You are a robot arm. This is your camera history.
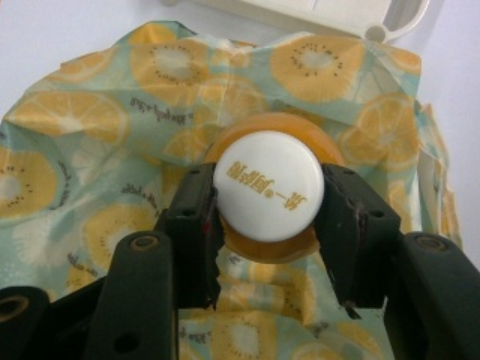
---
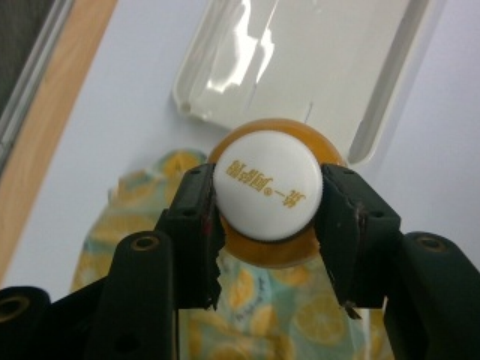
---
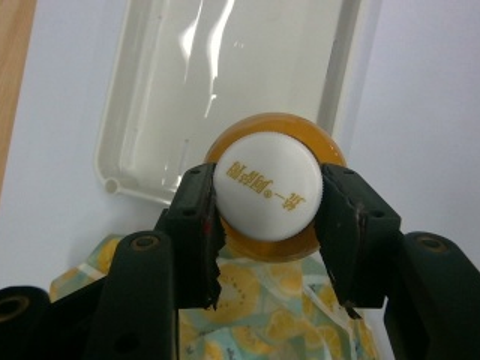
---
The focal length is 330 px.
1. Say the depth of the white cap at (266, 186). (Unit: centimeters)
9.4 cm
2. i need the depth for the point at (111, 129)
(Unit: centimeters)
30.5 cm
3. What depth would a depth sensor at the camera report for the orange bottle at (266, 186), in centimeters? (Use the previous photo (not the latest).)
9.5 cm
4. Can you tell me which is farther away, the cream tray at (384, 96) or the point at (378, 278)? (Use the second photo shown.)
the cream tray at (384, 96)
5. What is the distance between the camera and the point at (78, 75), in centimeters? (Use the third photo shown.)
34.1 cm
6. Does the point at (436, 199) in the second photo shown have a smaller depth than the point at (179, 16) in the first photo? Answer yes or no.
no
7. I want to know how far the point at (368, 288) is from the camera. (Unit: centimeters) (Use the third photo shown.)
7.8 cm
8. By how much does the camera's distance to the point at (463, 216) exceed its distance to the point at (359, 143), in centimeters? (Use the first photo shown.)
4.6 cm
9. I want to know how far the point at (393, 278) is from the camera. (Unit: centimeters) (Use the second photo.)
7.4 cm
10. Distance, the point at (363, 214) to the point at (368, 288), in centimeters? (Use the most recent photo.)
1.8 cm
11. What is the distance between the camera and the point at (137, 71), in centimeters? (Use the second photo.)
38.2 cm
